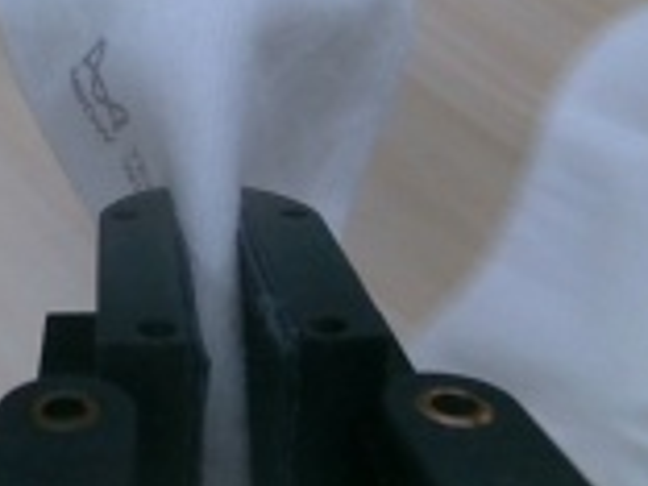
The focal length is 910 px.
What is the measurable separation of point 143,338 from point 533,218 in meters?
0.181

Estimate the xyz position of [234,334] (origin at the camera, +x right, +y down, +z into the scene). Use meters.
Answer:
(-0.010, 0.010, 0.095)

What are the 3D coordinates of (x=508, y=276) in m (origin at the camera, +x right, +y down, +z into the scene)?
(0.042, 0.008, 0.232)

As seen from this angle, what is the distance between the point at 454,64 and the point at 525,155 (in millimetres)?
36

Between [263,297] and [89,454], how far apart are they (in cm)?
2.8

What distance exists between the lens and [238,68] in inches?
4.80

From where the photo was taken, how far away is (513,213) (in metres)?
0.243

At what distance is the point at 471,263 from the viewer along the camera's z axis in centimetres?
23.4

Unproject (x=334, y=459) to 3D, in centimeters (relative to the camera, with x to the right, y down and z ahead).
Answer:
(0.0, 1.9, 8.1)

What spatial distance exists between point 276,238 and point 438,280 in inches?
5.45

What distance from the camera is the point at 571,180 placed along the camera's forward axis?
0.249 metres

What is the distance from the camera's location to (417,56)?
0.891ft

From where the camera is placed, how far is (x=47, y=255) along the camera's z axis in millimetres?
221

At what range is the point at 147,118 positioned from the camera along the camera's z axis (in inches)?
4.72

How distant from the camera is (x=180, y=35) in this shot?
0.123 m

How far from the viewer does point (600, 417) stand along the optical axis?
212 mm
